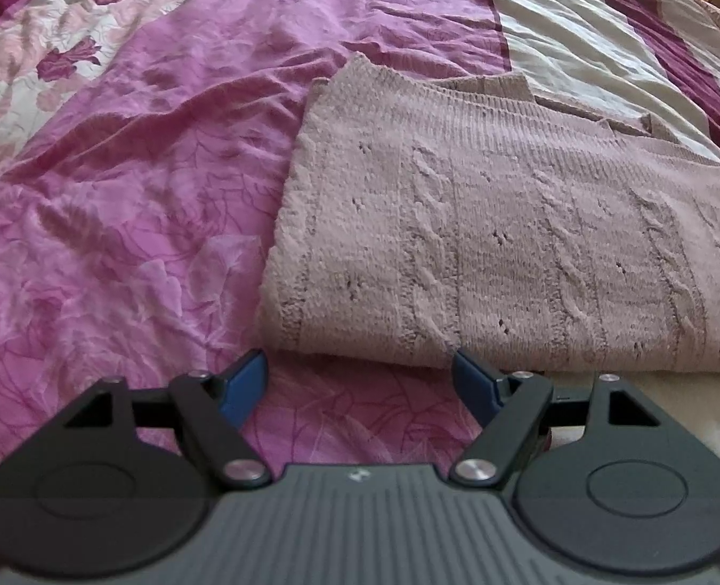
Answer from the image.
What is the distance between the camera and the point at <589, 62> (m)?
Roughly 0.362m from the viewpoint.
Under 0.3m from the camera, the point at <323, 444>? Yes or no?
Yes
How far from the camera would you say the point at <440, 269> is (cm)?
18.7cm, roughly.
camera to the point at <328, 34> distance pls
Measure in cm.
Depth: 33.2cm.
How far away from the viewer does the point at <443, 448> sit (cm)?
15.8cm from the camera.
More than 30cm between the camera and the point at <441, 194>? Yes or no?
No
